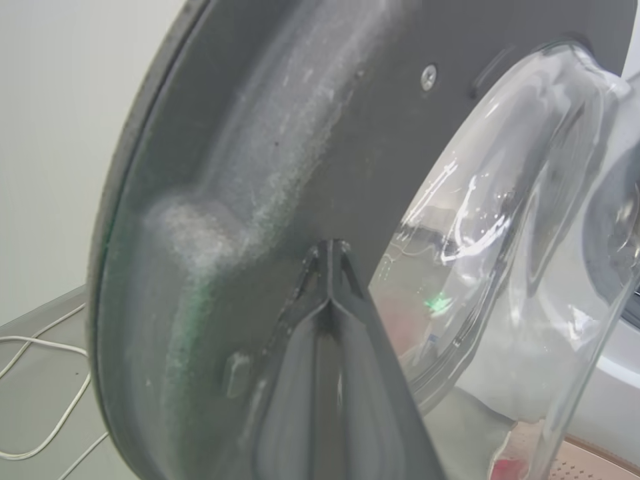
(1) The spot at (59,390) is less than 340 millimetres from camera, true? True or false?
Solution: false
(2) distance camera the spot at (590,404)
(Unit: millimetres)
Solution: 503
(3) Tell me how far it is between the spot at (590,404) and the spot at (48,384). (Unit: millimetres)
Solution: 987
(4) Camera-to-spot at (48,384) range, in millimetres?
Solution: 647
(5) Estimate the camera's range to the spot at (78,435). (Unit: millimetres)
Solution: 583
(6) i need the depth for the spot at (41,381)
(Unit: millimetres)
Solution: 650
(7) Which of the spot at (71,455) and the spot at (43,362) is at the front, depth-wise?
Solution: spot at (71,455)
